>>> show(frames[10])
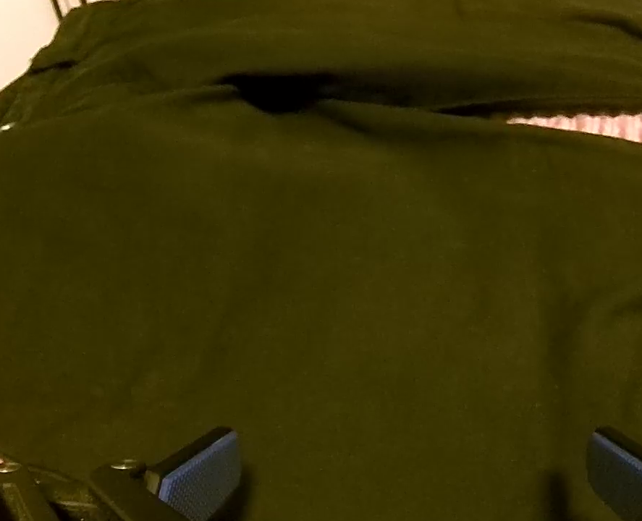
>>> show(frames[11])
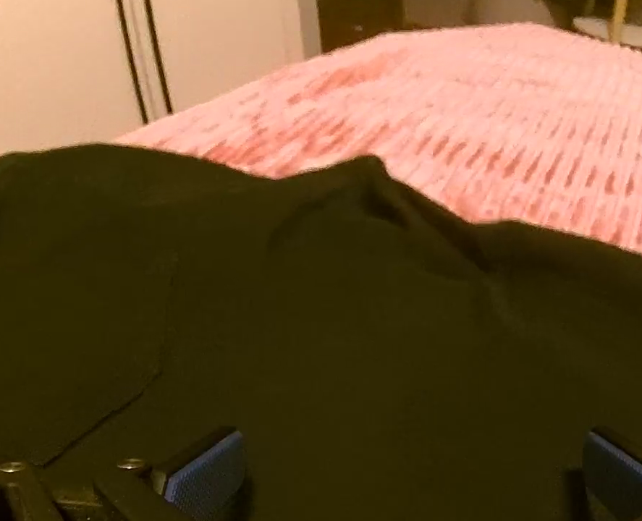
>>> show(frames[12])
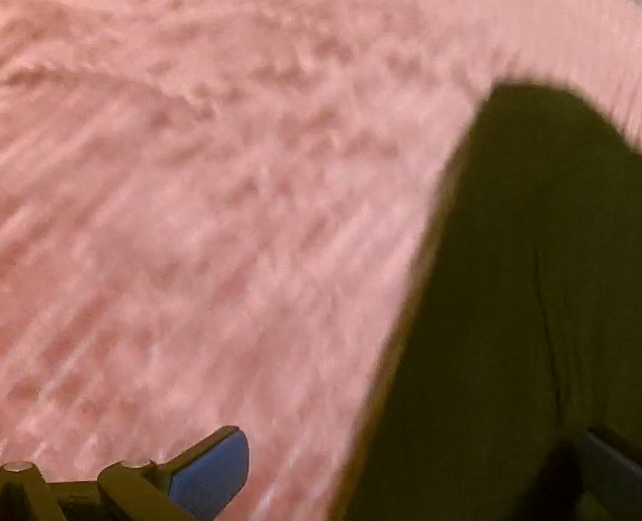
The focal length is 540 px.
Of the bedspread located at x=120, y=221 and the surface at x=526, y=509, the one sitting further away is the bedspread located at x=120, y=221.
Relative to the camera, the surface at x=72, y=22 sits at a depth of 0.299 m.
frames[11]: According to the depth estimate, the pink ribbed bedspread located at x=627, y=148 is 0.341 m from the camera.
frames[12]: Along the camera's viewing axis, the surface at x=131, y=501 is 0.083 m out.
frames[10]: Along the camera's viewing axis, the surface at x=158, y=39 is 0.328 m out.
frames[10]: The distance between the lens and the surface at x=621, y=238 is 0.200 m.
